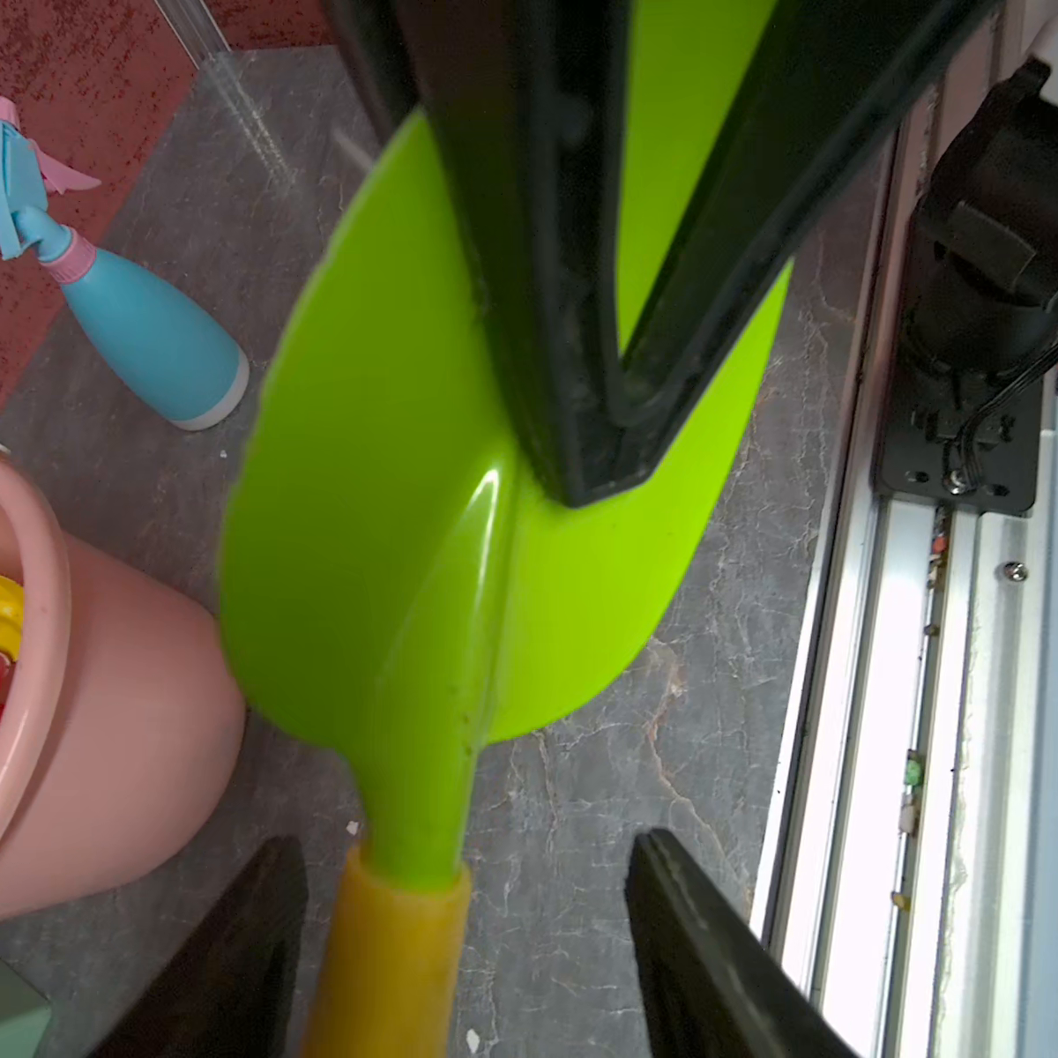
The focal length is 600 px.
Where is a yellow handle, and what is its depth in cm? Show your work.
Location: (395, 945)
Edges: (326, 952), (456, 974)
Span in pixels = sqrt((456 - 326)^2 + (974 - 952)^2) = 132 px
Real span ≈ 1.6 cm
Distance from the camera = focal length * real span / span in pixels = 600 * 1.6 / 132 = 7.3 cm
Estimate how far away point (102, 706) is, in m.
0.259
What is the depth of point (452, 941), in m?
0.072
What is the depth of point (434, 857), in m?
0.072
